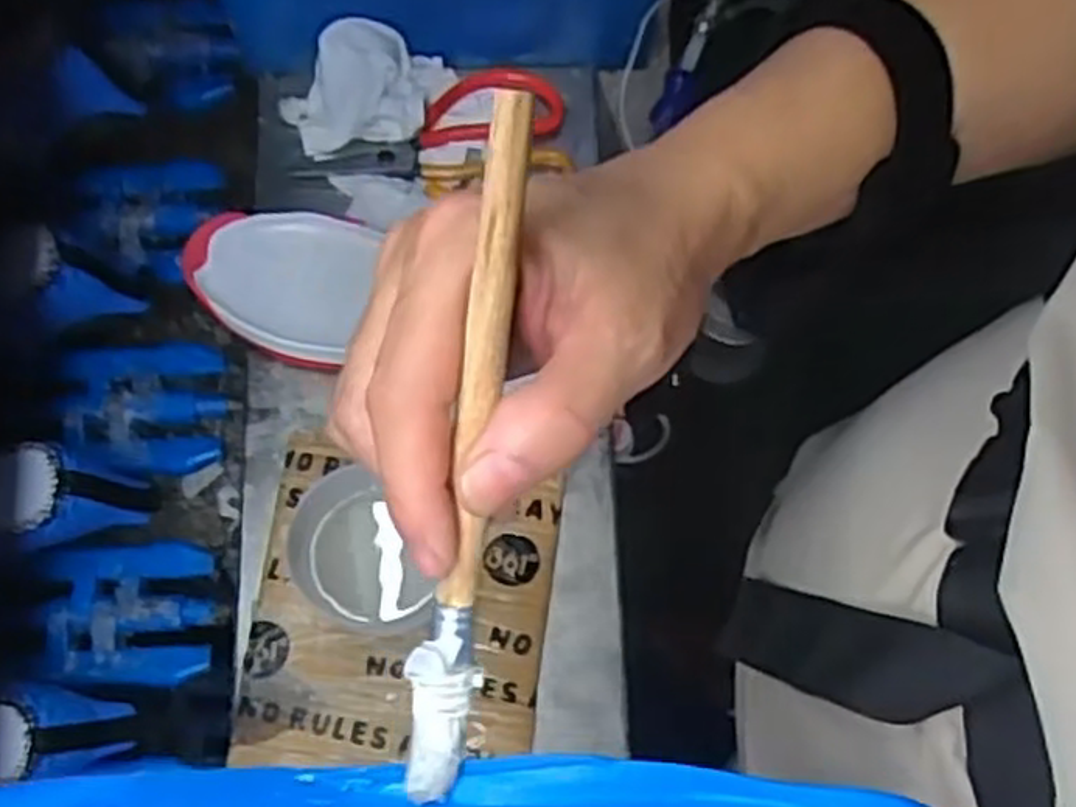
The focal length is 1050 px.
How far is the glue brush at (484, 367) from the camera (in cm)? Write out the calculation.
Edge pixels: (502, 91), (428, 803)
Physical span across the line of sight ≈ 17.9 cm
Apparent span = √((502 − 428)² + (803 − 91)²) = 716 px
Depth = focal length × physical span ÷ apparent span = 1050 × 17.9 ÷ 716 = 26.2 cm
